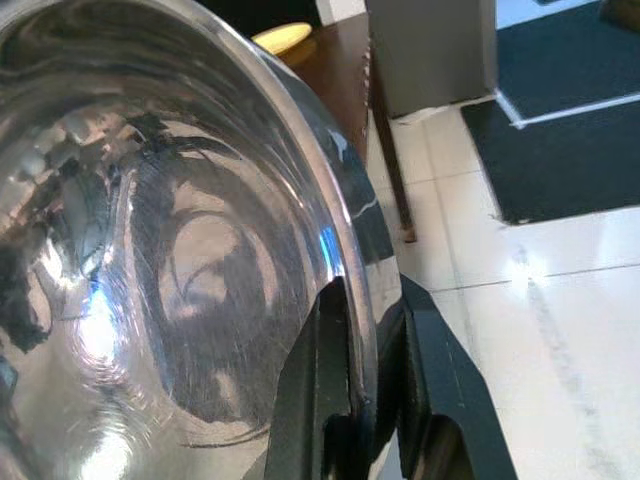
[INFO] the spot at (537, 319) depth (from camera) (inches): 35
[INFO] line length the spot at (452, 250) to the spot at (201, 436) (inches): 42
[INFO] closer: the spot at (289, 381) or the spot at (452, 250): spot at (289, 381)
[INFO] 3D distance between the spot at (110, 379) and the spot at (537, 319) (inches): 37
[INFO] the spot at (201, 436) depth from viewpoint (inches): 5
